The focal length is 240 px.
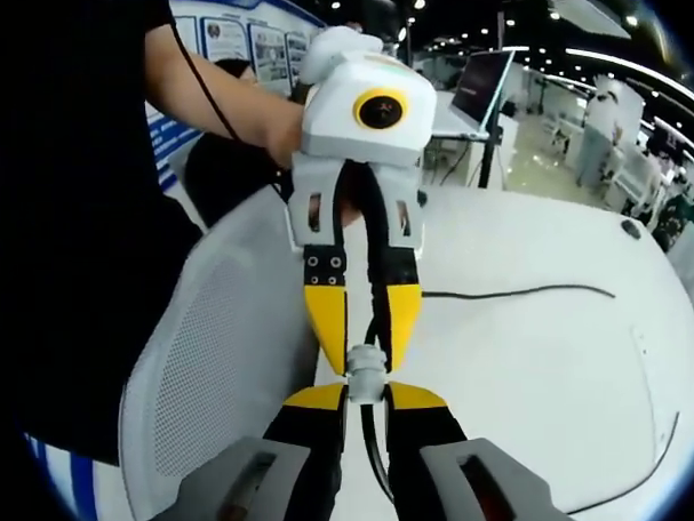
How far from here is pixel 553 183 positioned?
2126 millimetres

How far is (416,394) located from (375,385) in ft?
0.080

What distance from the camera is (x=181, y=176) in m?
0.607

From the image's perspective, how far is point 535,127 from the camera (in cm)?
324.9

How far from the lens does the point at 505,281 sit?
0.334 metres

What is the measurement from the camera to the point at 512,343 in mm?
259

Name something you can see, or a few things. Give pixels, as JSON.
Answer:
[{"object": "black cable", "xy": [371, 439]}]

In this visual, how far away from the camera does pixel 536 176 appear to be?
7.403ft

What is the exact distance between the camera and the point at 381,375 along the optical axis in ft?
0.355

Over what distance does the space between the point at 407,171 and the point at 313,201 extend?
0.065m

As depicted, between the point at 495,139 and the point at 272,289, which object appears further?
the point at 495,139

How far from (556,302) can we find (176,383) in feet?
1.740

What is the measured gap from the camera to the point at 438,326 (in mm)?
299

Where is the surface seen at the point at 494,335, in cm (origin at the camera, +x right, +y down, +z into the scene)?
(20.0, 10.1, 27.3)

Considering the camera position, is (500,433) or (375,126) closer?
(375,126)

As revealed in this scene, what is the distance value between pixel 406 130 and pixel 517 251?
15.50 inches

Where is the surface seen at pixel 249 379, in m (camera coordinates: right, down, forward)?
(-0.116, 0.139, 0.244)

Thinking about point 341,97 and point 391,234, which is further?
point 391,234
